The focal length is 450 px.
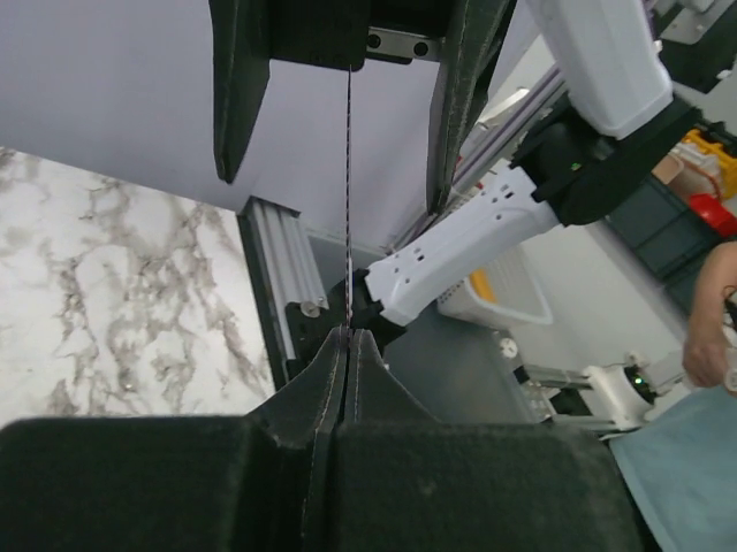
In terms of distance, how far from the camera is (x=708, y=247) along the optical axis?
193.8 centimetres

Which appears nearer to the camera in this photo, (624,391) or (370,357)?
(370,357)

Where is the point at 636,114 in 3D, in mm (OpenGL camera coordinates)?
(205, 130, -346)

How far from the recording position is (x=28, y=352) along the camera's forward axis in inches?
14.98

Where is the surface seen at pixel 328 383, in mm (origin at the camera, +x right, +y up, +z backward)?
(-9, -22, -96)

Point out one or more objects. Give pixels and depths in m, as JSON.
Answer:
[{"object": "white basket", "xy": [507, 293], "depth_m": 0.972}]

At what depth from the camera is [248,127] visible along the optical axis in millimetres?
146

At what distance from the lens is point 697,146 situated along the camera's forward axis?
212.0 cm

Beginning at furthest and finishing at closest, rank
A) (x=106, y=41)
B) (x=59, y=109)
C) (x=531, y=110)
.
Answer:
1. (x=531, y=110)
2. (x=59, y=109)
3. (x=106, y=41)

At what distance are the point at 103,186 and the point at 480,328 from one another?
0.706 metres

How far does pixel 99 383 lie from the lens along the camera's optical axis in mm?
401

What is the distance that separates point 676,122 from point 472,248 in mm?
190

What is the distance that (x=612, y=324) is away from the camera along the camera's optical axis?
2.135 m

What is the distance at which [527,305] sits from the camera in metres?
0.938

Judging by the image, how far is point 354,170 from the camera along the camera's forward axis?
0.731m

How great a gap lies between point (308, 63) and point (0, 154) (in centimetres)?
49.3

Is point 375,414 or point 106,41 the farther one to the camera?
point 106,41

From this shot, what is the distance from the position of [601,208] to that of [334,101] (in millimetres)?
388
